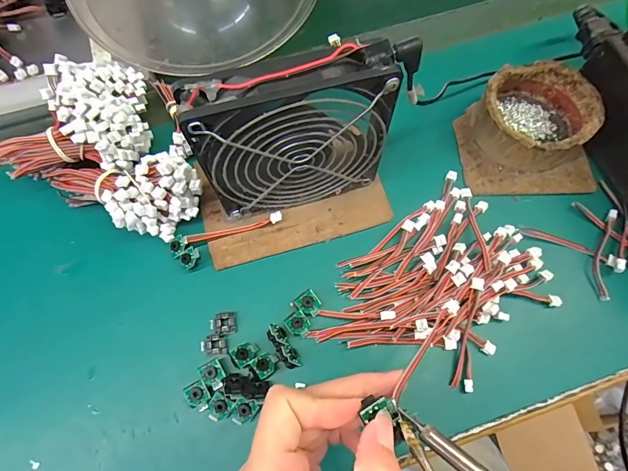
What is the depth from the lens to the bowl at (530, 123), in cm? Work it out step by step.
Edges: (471, 116), (605, 116)
Physical size parallel to the image plane ≈ 10.8 cm
Apparent size = 605 − 471 = 134 px
Focal length ≈ 370 px
Depth = focal length × physical size ÷ apparent size = 370 × 10.8 ÷ 134 = 29.8 cm
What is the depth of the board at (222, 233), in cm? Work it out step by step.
Edges: (179, 247), (281, 212)
Physical size parallel to the image plane ≈ 8.2 cm
Apparent size = √((281 − 179)² + (247 − 212)²) = 108 px
Depth = focal length × physical size ÷ apparent size = 370 × 8.2 ÷ 108 = 28.1 cm
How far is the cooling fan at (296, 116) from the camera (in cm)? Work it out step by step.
Edges: (177, 118), (420, 61)
Physical size parallel to the image plane ≈ 16.4 cm
Apparent size = √((420 − 177)² + (118 − 61)²) = 250 px
Depth = focal length × physical size ÷ apparent size = 370 × 16.4 ÷ 250 = 24.3 cm
